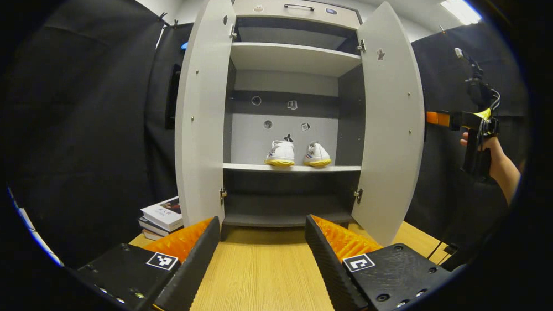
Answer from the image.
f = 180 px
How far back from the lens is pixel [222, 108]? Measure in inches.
about 18.7 in

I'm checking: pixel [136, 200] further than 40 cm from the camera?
yes

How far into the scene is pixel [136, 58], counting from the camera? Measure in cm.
about 60.8 cm

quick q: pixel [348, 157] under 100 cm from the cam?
yes

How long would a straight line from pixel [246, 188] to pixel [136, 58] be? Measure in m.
about 1.060 m

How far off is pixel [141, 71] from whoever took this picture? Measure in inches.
about 27.1 in

